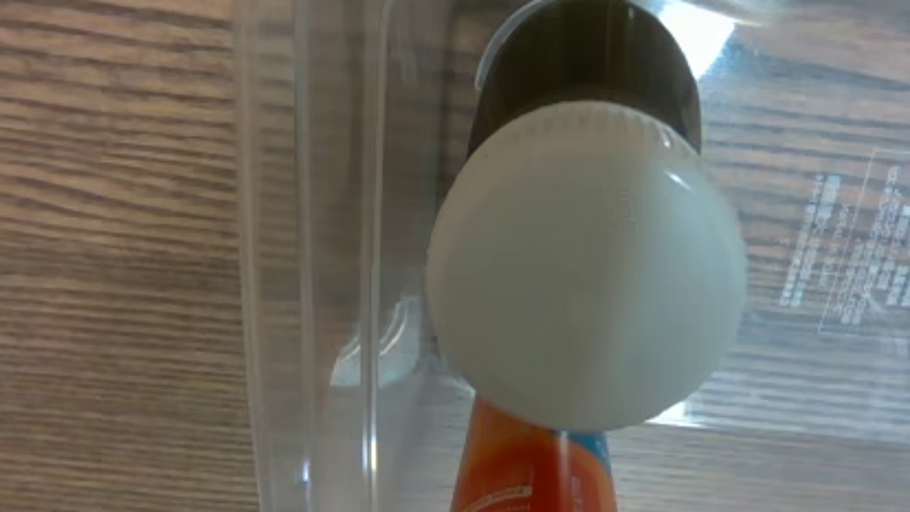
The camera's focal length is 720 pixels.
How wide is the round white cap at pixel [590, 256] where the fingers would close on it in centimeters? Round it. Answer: Around 3 centimetres, I'd say.
